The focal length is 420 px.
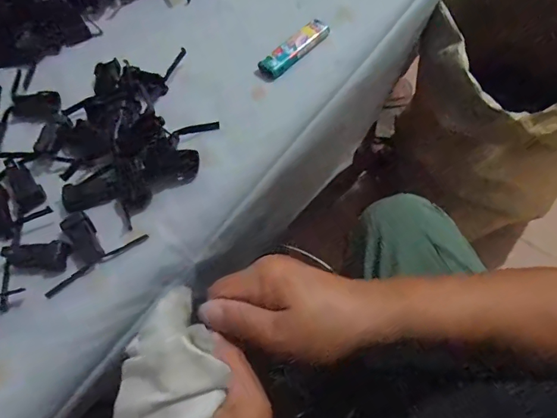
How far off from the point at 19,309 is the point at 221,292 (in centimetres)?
16.8

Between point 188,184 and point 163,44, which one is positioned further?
point 163,44

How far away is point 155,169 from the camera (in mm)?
354

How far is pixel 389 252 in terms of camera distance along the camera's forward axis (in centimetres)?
44.3

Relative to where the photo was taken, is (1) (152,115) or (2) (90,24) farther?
(2) (90,24)

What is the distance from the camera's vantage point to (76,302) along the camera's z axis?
1.044 ft

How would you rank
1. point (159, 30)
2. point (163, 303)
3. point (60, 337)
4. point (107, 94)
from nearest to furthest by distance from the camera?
point (163, 303) < point (60, 337) < point (107, 94) < point (159, 30)

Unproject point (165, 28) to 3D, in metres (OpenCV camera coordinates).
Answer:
(-0.116, -0.185, 0.436)

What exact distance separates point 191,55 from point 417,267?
0.307 meters

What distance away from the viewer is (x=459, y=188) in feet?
2.732

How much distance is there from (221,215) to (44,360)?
0.545ft

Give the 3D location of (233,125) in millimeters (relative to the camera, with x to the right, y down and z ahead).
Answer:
(-40, -75, 380)

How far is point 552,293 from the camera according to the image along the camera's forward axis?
253 mm

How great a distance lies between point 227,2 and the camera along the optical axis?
1.495ft

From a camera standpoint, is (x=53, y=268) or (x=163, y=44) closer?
(x=53, y=268)

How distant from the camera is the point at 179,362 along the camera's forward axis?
201 millimetres

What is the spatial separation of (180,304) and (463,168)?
0.697m

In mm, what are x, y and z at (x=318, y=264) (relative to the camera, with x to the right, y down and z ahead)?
(57, 78, 595)

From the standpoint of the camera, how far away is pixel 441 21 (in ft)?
1.598

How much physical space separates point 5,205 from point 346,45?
1.128 ft

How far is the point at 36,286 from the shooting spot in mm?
323

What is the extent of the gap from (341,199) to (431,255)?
0.582 m

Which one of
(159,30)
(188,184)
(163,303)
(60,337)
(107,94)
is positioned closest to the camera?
(163,303)
